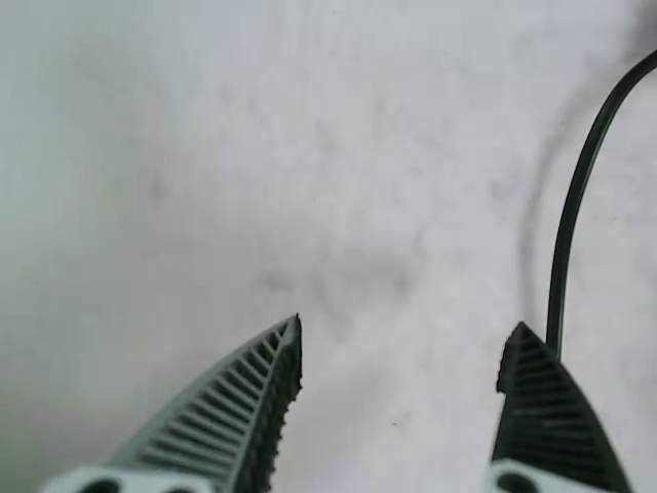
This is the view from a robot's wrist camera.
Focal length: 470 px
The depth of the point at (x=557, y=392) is 9 cm.
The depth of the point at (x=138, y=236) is 15 cm.
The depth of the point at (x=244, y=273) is 15 cm.
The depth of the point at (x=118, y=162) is 15 cm.
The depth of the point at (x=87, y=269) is 15 cm.
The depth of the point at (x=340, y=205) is 15 cm.
